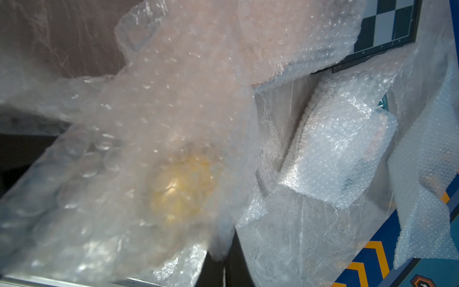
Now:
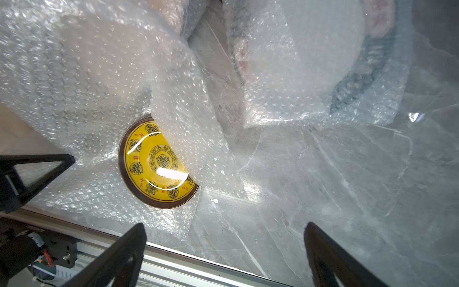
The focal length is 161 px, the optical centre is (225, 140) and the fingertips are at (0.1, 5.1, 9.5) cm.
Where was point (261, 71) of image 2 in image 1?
[317, 151]
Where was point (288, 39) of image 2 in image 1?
[345, 144]
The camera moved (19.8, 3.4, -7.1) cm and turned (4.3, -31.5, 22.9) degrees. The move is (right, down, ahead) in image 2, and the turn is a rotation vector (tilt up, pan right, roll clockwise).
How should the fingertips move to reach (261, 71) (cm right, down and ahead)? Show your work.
Match in image 1: (317, 151)
Lens distortion: small
Corrected for the turn = (317, 151) rotated by (-4.3, 31.5, -22.9) degrees = (511, 84)
Shift in x = 511 - 261 = 250 px
Pixels from centre = 511 - 225 = 286 px
Depth = (focal length × move right - pixels from centre × move ahead) / shift = (161 × 19.8 - 286 × (-7.1)) / 250 = (3187.8 - (-2030.6)) / 250 = 5218.4 / 250 = 20.9 cm
Right of the camera ≈ 4.7 cm
Down from the camera ≈ -8.4 cm
Offset = (right, down, depth) - fingertips = (4.7, -8.4, 20.9) - (0.1, 5.1, 9.5) = (4.6, -13.5, 11.4) cm
Between the fingers? no
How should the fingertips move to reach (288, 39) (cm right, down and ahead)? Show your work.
Match in image 1: (345, 144)
Lens distortion: small
Corrected for the turn = (345, 144) rotated by (-4.3, 31.5, -22.9) degrees = (598, 38)
Shift in x = 598 - 288 = 310 px
Pixels from centre = 598 - 225 = 373 px
Depth = (focal length × move right - pixels from centre × move ahead) / shift = (161 × 19.8 - 373 × (-7.1)) / 310 = (3187.8 - (-2648.3)) / 310 = 5836.1 / 310 = 18.8 cm
Right of the camera ≈ 7.4 cm
Down from the camera ≈ -11.0 cm
Offset = (right, down, depth) - fingertips = (7.4, -11.0, 18.8) - (0.1, 5.1, 9.5) = (7.3, -16.1, 9.3) cm
Between the fingers? no
